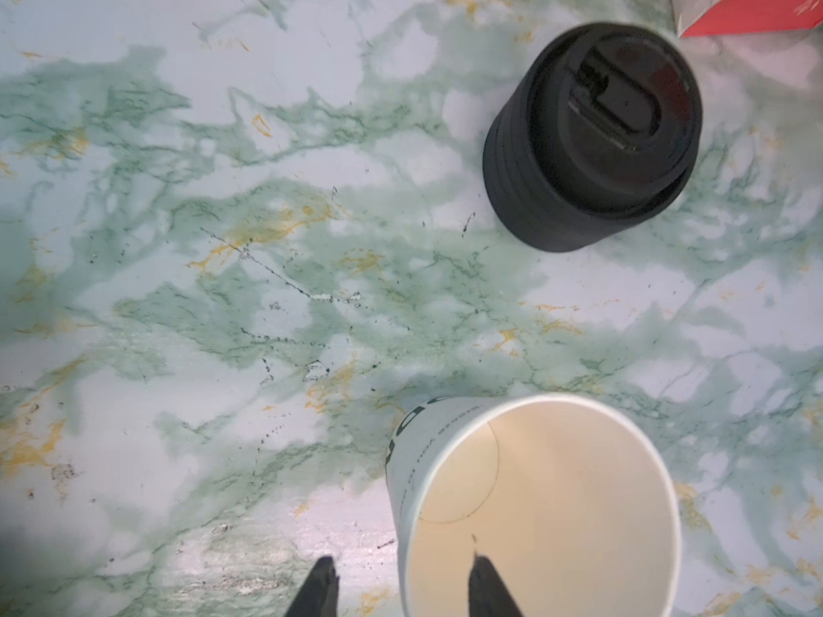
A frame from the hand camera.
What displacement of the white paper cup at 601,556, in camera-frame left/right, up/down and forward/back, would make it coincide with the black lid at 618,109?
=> 2.3 cm right; 16.6 cm up; 3.4 cm forward
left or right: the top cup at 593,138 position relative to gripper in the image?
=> Right
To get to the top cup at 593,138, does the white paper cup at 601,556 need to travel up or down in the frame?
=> Up
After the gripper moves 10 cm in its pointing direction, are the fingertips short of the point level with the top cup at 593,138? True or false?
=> True
